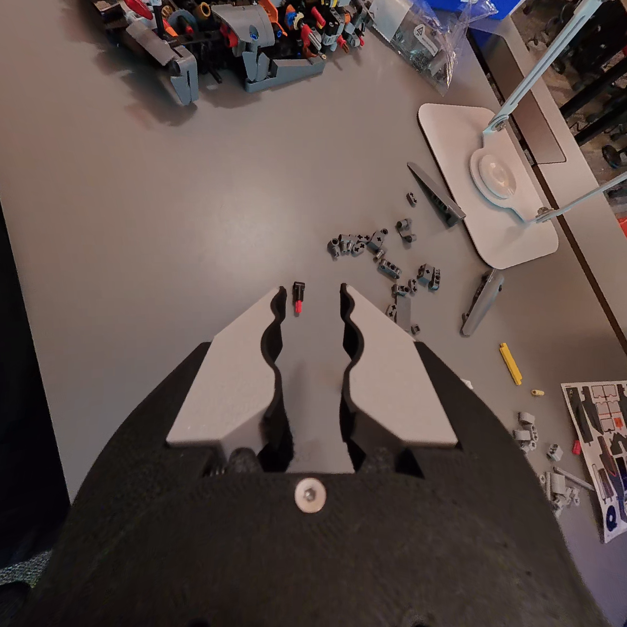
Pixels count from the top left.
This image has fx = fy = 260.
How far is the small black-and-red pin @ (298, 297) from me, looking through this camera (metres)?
0.204 m.
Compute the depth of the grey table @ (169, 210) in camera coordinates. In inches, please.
It's 7.6 in away.
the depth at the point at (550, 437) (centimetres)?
Depth: 26.9 cm.
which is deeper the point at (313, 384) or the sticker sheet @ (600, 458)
The sticker sheet @ (600, 458) is the more distant one.
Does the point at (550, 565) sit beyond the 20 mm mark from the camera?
Yes.
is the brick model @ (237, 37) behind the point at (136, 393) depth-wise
Yes.
